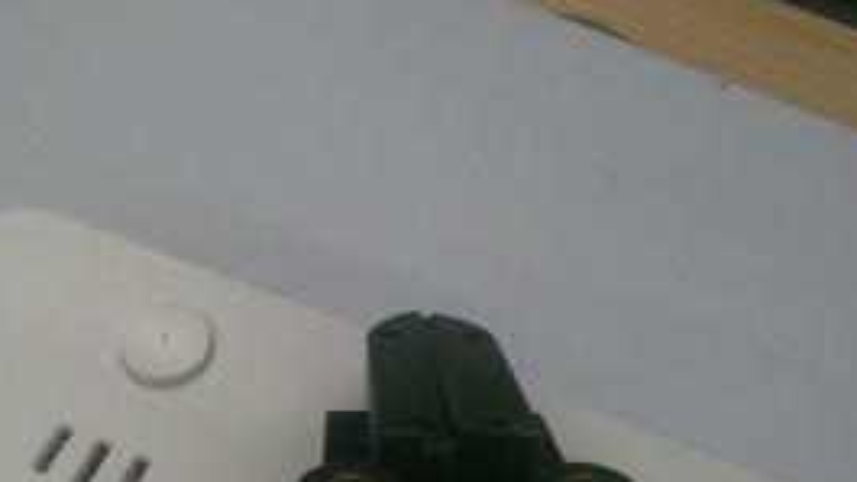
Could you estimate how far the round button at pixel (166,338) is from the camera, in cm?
Around 11.1 centimeters

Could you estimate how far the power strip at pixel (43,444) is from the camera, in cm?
Around 10.2 centimeters

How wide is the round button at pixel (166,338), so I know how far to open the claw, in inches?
Around 0.6 inches

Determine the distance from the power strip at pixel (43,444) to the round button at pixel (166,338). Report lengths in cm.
Around 2.4 centimeters

